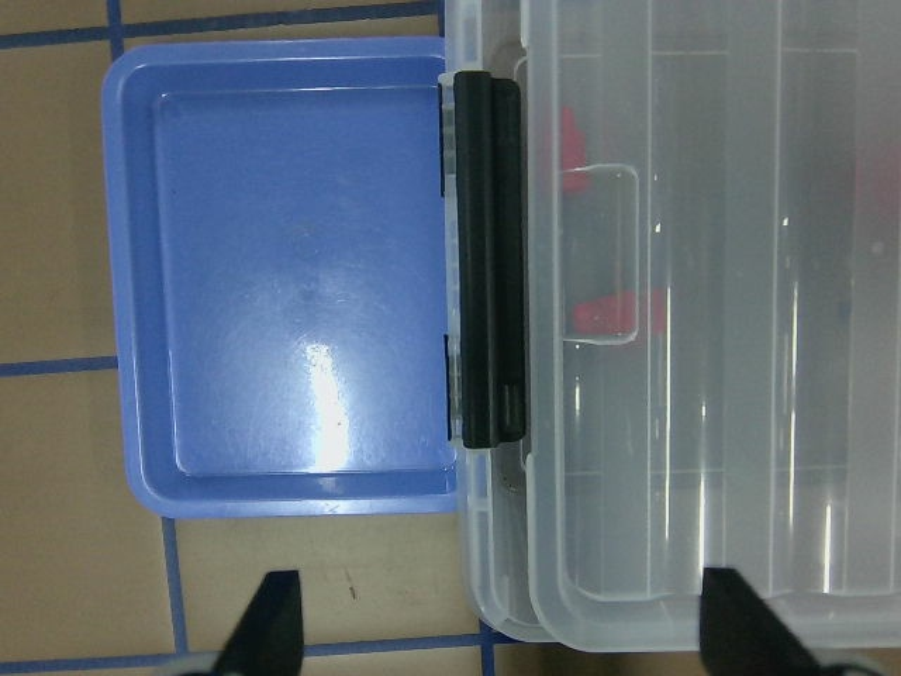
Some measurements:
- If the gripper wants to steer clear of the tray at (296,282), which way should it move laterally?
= right
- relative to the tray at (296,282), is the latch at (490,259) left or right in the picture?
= right
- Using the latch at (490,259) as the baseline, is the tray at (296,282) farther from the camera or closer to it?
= farther
